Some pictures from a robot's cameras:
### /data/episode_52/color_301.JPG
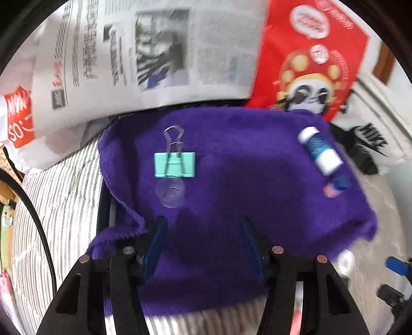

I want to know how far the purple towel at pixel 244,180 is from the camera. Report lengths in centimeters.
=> I'd say 17.1 cm.
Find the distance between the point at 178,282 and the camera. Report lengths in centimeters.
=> The depth is 11.2 cm.
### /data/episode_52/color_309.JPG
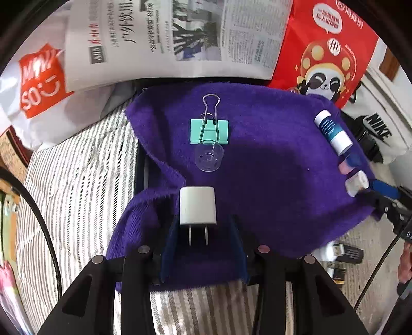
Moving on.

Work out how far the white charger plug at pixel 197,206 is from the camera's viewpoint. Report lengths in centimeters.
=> Somewhere near 11.4 cm.
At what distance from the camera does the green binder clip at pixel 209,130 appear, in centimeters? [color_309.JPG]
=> It's 16.5 cm away.
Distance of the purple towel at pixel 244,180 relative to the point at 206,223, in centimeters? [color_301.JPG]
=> I get 6.5 cm.
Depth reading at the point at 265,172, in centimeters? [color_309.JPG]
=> The point at 265,172 sits about 16.2 cm away.
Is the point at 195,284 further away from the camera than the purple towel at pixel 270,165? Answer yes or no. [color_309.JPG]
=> No.
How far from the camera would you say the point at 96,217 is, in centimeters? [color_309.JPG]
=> Maybe 13.0 cm.
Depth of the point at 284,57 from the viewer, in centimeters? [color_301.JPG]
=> Roughly 14.4 cm from the viewpoint.
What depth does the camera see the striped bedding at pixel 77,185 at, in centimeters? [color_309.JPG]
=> Roughly 14.4 cm.
